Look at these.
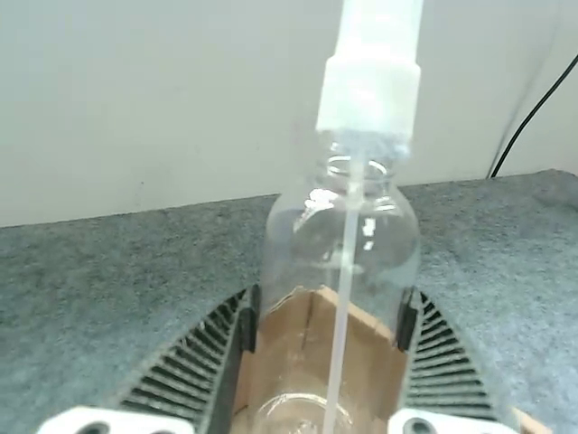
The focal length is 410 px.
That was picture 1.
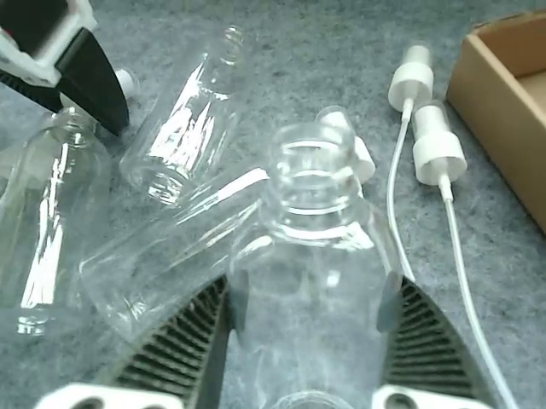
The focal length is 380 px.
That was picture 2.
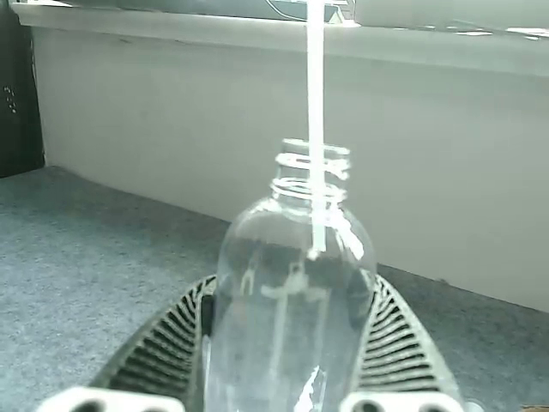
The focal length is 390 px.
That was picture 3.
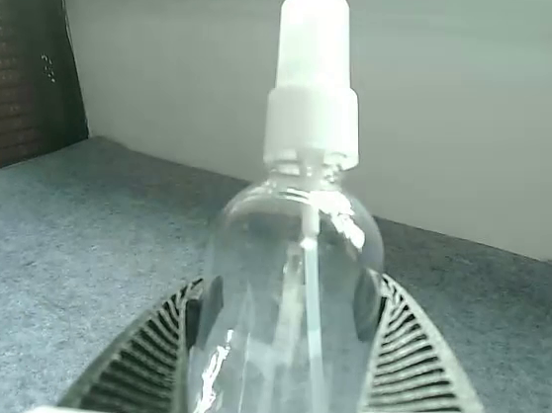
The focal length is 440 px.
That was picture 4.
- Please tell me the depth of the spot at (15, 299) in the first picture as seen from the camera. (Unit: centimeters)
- 21.9 centimetres
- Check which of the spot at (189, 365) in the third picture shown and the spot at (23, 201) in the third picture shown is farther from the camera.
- The spot at (23, 201) in the third picture shown
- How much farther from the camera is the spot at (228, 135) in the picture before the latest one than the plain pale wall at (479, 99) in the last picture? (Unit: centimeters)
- 12.4 centimetres
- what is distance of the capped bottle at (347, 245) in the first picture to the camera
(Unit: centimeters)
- 10.1 centimetres
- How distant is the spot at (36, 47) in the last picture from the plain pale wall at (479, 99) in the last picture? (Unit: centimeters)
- 60.6 centimetres
